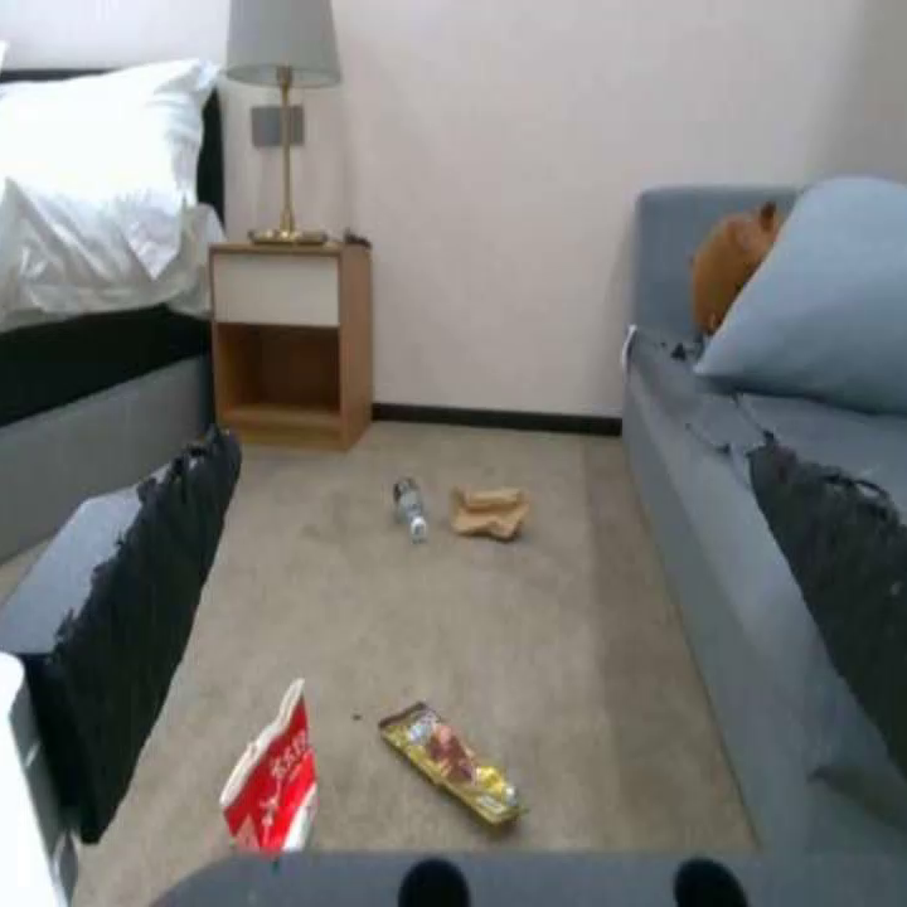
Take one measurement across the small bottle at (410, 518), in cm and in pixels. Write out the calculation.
True size ≈ 13.1 cm
Edge pixels: (404, 479), (415, 542)
Apparent size = sqrt((415 - 404)^2 + (542 - 479)^2) = 64 px
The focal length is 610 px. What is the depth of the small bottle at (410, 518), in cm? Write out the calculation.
Depth = focal length * true size / apparent size = 610 * 13.1 / 64 = 124.9 cm
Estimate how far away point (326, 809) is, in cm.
68.5
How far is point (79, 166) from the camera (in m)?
1.389
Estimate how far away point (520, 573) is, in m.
1.177
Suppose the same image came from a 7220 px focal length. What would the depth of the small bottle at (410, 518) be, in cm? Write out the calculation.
Depth = focal length * true size / apparent size = 7220 * 13.1 / 64 = 1477.8 cm
